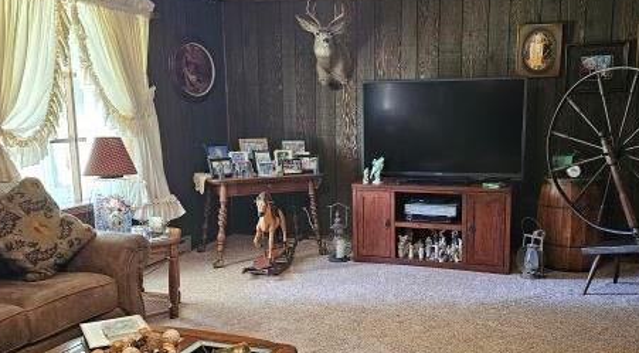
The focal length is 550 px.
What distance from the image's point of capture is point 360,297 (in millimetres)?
3715

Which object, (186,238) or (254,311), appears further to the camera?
(186,238)

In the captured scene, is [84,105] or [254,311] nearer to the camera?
[254,311]

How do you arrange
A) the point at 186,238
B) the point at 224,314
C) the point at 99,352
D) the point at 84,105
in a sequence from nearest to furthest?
the point at 99,352, the point at 224,314, the point at 84,105, the point at 186,238

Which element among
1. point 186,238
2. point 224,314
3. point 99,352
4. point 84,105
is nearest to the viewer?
point 99,352

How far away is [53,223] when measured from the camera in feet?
9.77

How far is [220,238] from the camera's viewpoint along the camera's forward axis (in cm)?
461

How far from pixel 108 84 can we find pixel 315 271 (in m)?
2.09

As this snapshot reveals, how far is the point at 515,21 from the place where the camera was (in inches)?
179

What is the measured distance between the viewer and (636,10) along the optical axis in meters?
4.18

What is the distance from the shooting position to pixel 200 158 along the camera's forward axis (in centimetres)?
527

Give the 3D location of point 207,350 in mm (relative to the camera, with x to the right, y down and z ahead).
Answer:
(-413, 648, 2059)

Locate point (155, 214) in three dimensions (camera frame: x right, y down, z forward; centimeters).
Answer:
(-130, 31, 447)

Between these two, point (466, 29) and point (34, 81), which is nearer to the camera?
point (34, 81)

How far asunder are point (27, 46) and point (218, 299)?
199 centimetres

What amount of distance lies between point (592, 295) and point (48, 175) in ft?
12.6

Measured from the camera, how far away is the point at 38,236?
2888 mm

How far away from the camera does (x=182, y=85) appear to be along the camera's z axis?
4.99 metres

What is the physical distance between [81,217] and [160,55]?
5.15 ft

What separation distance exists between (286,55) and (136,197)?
6.60 feet

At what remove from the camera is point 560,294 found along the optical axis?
363 centimetres

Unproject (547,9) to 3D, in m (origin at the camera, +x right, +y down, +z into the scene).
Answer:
(1.91, -1.40, 4.44)

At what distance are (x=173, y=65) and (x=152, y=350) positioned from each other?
3454mm
